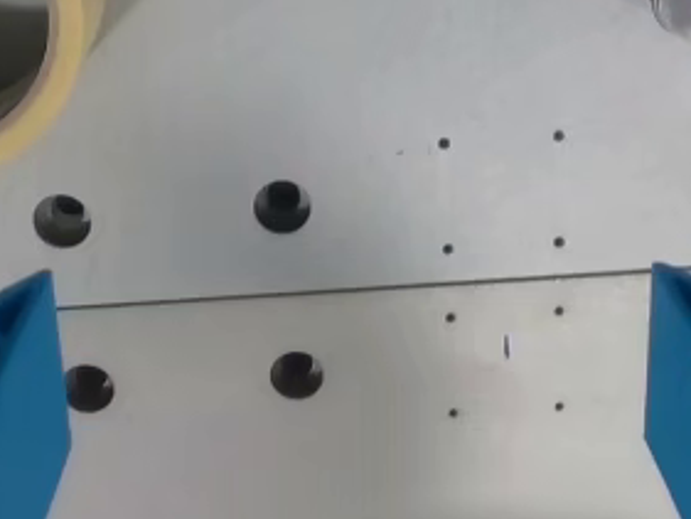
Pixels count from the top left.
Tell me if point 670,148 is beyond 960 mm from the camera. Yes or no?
no
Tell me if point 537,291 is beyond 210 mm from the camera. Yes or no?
yes
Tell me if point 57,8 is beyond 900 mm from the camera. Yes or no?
no
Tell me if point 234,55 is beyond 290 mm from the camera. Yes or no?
yes
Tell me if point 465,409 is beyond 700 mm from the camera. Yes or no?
no
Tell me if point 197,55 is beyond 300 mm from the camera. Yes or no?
yes
